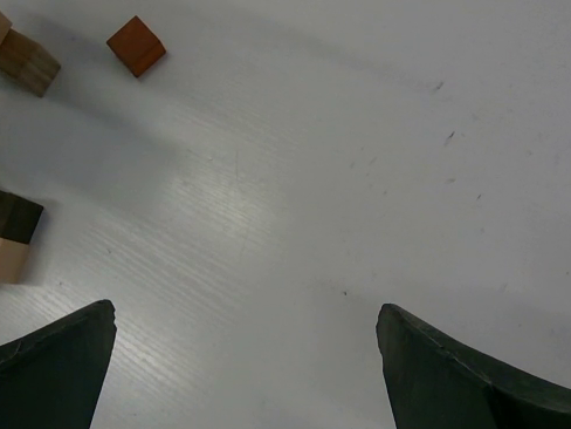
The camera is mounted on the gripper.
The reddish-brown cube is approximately 3 cm in width.
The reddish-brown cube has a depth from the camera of 32 cm.
